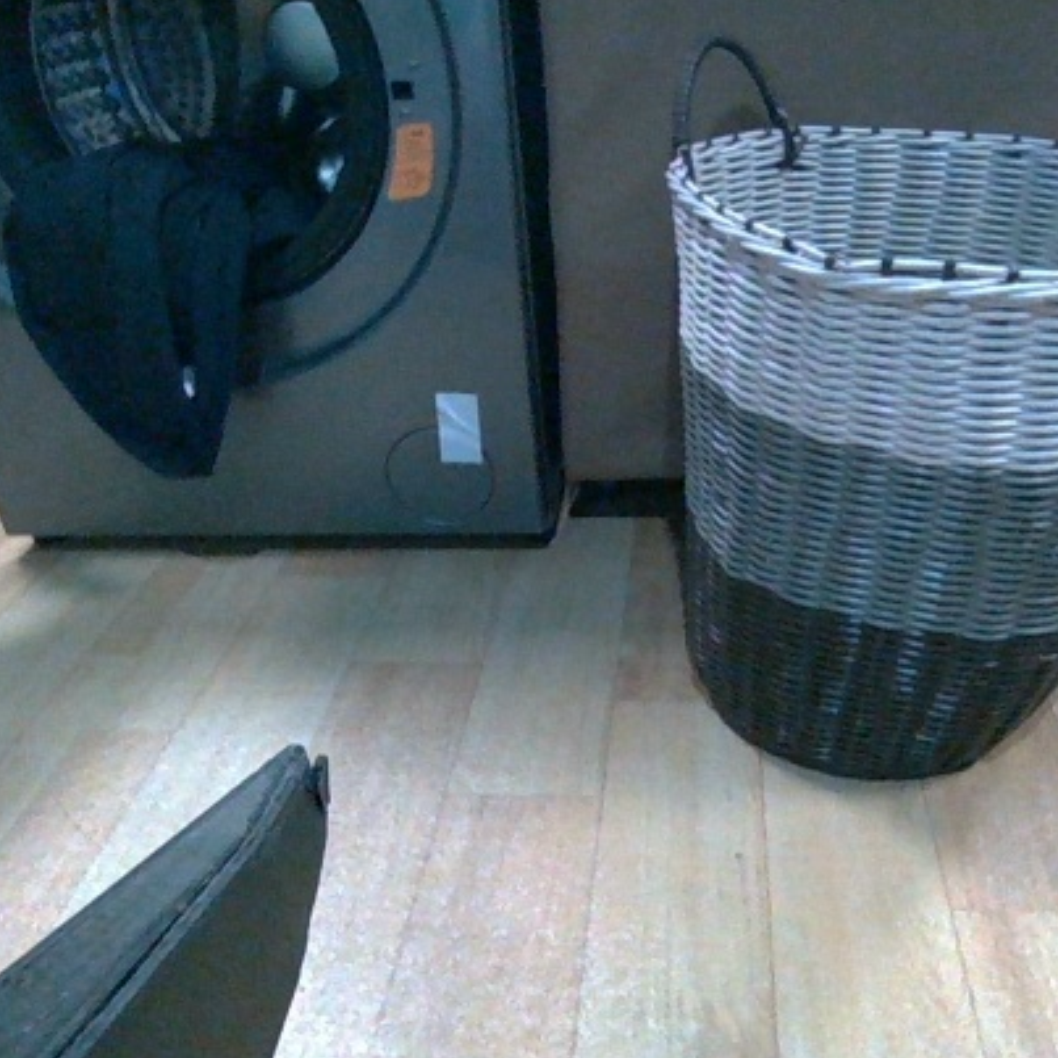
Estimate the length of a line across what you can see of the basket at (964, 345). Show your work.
Physical size ≈ 53.6 cm
Edges: (907, 776), (1009, 138)
Apparent size = √((1009 − 907)² + (776 − 138)²) = 646 px
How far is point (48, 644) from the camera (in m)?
1.006
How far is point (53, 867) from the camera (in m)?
0.775
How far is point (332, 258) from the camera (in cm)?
95.9
